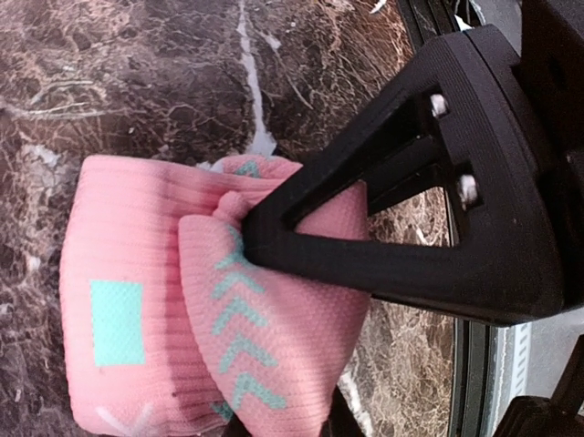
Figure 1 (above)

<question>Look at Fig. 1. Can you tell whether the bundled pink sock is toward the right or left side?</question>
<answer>Left.</answer>
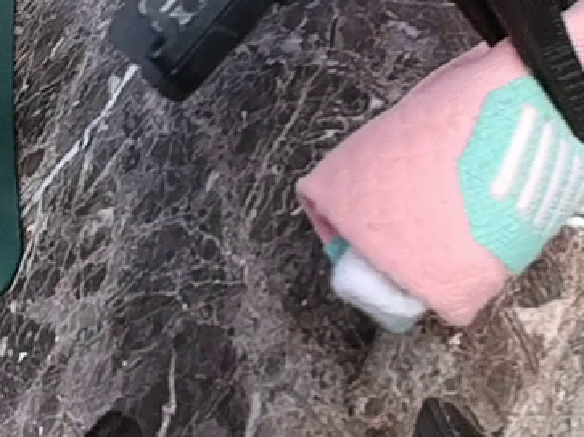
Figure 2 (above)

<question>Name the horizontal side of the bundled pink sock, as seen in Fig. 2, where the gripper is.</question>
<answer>Left.</answer>
